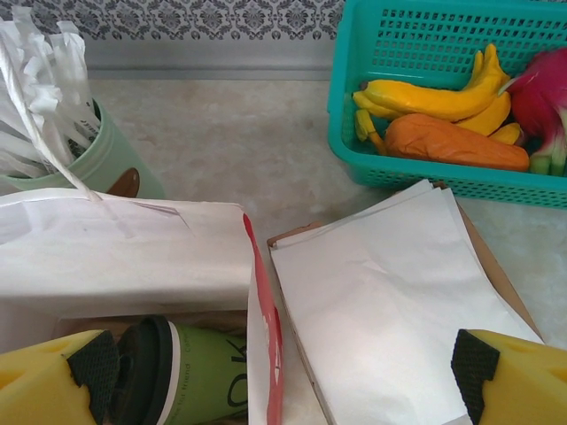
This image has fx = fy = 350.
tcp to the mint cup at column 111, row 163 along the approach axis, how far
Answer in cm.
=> The mint cup at column 111, row 163: 24.5 cm.
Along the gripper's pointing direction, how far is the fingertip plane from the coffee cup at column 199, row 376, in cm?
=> Approximately 11.3 cm.
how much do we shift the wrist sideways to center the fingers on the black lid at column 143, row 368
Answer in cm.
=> 10.1 cm left, approximately.
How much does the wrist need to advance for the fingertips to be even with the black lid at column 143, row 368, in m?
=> 0.108 m forward.
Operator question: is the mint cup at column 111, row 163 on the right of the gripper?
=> no
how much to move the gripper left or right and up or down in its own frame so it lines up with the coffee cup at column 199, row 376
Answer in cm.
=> Move 6.3 cm left and 14.9 cm down.
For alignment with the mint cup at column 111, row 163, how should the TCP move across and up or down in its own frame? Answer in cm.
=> Move 16.1 cm left and 2.4 cm down.
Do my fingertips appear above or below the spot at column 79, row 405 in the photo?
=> In the photo, the fingertips are above the spot at column 79, row 405.
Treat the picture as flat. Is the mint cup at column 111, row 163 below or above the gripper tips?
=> In the picture, the mint cup at column 111, row 163 is above the gripper tips.
